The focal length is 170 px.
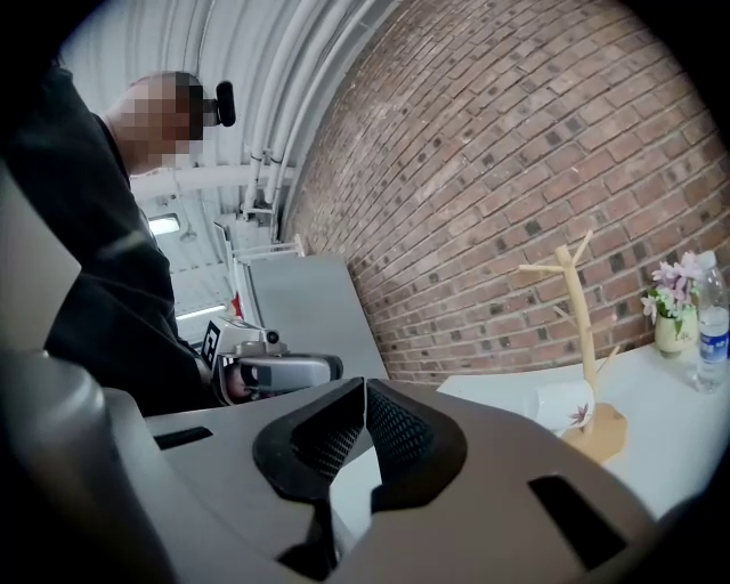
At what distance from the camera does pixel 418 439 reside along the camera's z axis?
6.0 centimetres

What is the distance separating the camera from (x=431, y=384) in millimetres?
735

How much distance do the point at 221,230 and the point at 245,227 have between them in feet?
1.032

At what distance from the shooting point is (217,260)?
251.1cm

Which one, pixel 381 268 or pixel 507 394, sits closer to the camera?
pixel 507 394

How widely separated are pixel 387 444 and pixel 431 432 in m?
0.045

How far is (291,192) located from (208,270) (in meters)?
2.295

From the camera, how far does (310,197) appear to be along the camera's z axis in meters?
1.313

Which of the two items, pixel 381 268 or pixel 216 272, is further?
pixel 216 272

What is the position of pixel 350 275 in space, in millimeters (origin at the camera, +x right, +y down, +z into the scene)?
(-91, -106, 1078)

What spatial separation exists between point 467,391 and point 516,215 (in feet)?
1.877

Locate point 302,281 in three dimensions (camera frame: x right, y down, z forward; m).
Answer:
(-0.298, -0.053, 0.795)

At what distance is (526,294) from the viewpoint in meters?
0.391

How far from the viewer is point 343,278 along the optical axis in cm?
93.4

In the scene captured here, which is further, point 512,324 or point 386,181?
point 386,181

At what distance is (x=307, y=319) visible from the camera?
74.4 cm

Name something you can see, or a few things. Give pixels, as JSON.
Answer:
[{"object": "tree", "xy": [582, 314]}, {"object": "cup", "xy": [559, 405]}]

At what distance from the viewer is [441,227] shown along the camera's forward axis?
0.562 m
